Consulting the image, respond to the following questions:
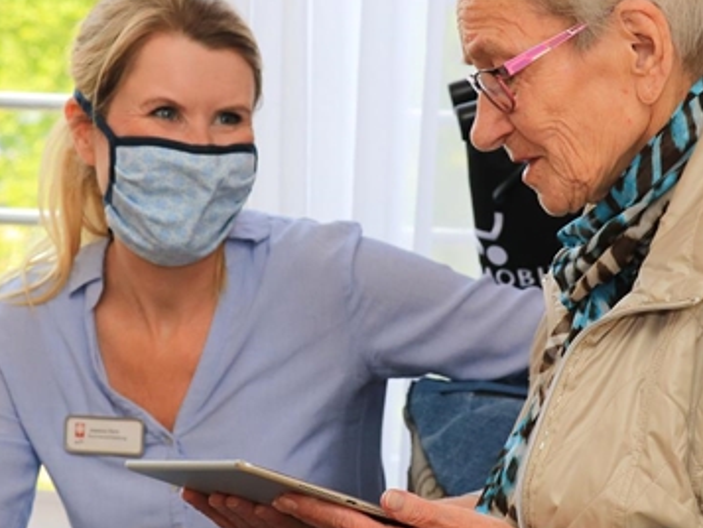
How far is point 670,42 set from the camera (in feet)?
4.48

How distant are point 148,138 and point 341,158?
2.15ft

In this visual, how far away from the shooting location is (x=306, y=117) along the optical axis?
7.83 ft

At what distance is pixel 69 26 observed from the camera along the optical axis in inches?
106

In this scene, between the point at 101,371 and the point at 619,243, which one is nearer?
the point at 619,243

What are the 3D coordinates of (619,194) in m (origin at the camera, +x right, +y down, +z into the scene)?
(0.26, -0.07, 1.41)

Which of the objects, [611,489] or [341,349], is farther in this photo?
[341,349]

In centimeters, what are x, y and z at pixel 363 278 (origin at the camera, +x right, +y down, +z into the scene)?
(2, 2, 192)

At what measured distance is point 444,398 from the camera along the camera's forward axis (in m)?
1.88

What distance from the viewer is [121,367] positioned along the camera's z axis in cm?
192

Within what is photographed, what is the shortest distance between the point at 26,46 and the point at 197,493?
4.46 ft

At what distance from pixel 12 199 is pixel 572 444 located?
166 cm

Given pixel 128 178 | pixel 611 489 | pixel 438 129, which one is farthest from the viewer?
pixel 438 129

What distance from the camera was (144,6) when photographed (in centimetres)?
183

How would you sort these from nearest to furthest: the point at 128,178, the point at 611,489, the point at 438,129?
the point at 611,489 < the point at 128,178 < the point at 438,129

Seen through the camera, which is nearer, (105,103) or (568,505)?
(568,505)

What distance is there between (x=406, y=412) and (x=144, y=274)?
0.39m

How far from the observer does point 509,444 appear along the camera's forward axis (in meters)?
1.55

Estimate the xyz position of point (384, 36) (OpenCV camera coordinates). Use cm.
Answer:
(5, -36, 236)

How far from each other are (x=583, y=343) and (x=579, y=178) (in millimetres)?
164

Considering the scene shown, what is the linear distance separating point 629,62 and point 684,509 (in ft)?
1.35

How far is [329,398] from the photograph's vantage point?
1.91m

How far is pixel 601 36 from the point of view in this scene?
1378mm
